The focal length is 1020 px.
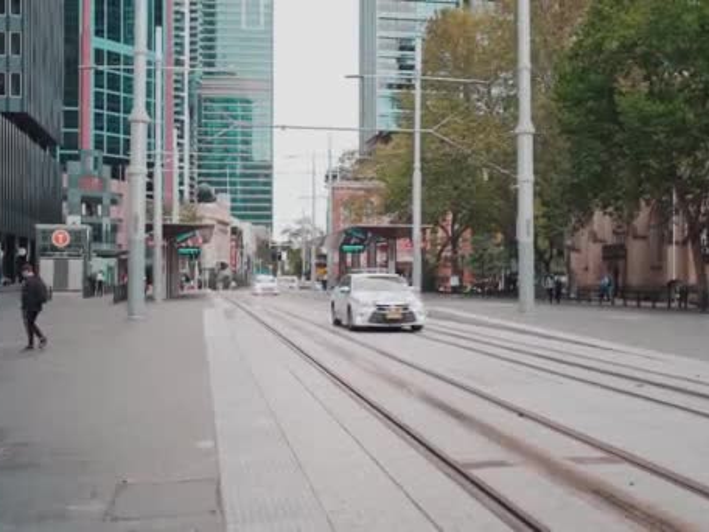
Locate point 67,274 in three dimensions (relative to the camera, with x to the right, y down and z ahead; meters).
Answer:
(-15.31, 0.46, 54.72)

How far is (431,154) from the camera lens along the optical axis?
56858 millimetres

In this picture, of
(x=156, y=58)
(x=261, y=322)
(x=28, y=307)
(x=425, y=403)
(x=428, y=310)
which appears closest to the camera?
(x=425, y=403)

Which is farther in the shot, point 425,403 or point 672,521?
point 425,403

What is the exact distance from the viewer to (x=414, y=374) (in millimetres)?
14618

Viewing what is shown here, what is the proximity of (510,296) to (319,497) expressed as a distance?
57362 mm

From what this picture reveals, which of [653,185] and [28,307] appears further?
[653,185]

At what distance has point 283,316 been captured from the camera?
33244 mm

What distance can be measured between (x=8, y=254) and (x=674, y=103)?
57815 millimetres

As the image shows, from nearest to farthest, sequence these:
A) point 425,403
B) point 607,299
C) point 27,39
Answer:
point 425,403 → point 607,299 → point 27,39

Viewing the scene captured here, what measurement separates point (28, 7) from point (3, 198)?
44.9 ft

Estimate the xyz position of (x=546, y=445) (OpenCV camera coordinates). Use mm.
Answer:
(1645, 1539, 8693)

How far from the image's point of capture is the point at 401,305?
2409 cm

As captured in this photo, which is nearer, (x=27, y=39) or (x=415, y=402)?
(x=415, y=402)

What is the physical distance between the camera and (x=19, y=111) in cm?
7378

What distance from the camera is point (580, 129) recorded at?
126 ft

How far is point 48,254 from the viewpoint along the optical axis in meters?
54.8

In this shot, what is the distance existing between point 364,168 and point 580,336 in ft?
188

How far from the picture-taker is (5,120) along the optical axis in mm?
73868

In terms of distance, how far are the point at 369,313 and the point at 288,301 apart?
27.9 m

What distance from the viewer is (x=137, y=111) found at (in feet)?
96.5

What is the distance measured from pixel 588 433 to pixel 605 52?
29843 mm

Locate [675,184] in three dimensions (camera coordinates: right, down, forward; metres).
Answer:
(11.98, -3.05, 37.75)
